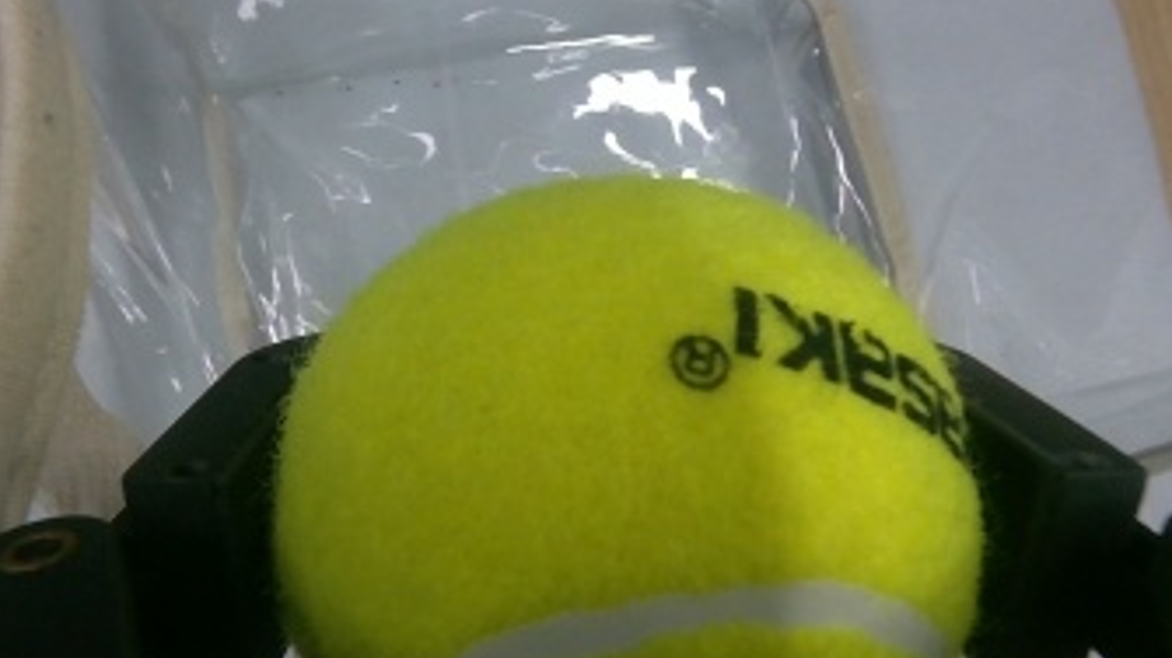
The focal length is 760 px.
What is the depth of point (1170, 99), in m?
0.29
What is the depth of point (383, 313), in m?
0.07
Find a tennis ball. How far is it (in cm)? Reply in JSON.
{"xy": [627, 512], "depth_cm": 5.7}
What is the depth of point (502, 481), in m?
0.06
